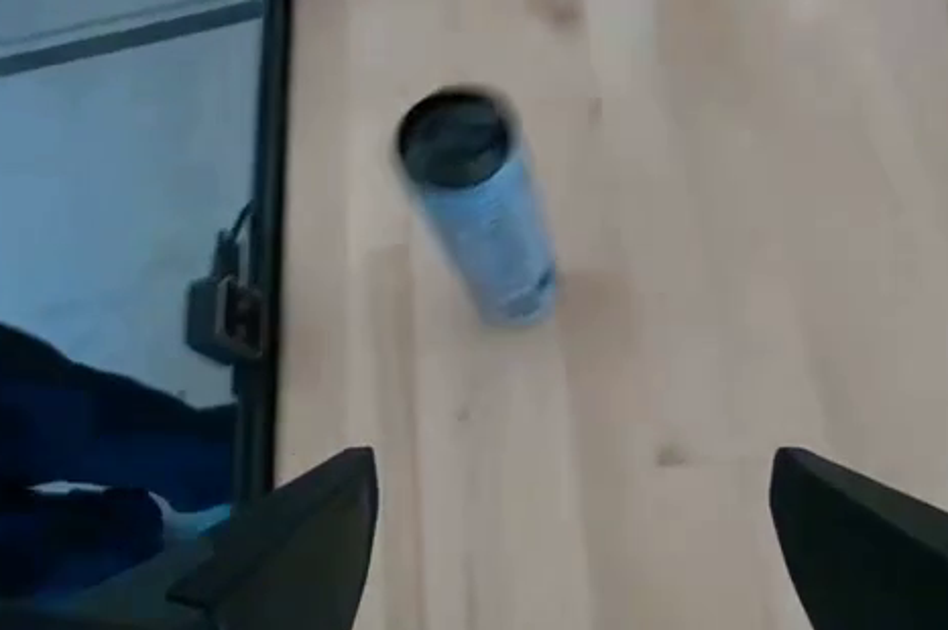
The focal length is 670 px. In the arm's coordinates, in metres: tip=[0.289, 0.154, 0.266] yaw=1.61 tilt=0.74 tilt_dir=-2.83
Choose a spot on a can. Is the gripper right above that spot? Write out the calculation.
Can: pixel (479, 204)
Going straight down, the gripper lands at: (661, 566)
Offset right in the picture ≈ -0.061 m
Offset up in the picture ≈ 0.141 m
Picture right, in the arm's axes = (cos(yaw), sin(yaw)) = (cos(1.61), sin(1.61)) = (-0.039, 0.999)
Picture up, in the arm's axes = (-sin(yaw), cos(yaw)) = (-0.999, -0.039)
Move = offset right × picture right + offset up × picture up = -0.061 × (-0.039, 0.999) + 0.141 × (-0.999, -0.039) = (-0.138, -0.066) m
Goal = tip + move = (0.289, 0.154) + (-0.138, -0.066) = (0.151, 0.088) m
Distance to move = √((-0.138)² + (-0.066)²) = 0.153 m
Lined up (within 0.02 m)? 0.153 ≥ 0.02, so no
